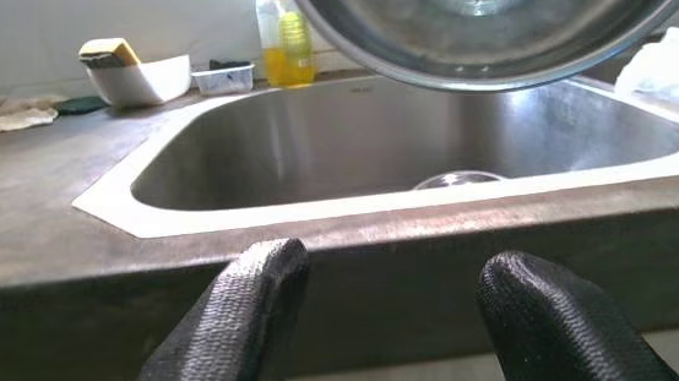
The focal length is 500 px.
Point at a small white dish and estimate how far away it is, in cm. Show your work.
Position in the image: (135, 72)
Opposite edges: (95, 89), (190, 77)
Apparent size = sqrt((190 - 95)^2 + (89 - 77)^2) = 96 px
True size ≈ 12.0 cm
Distance = focal length * true size / apparent size = 500 * 12.0 / 96 = 62.5 cm
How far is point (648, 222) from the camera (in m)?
0.244
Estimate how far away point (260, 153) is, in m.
0.690
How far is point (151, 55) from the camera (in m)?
0.742
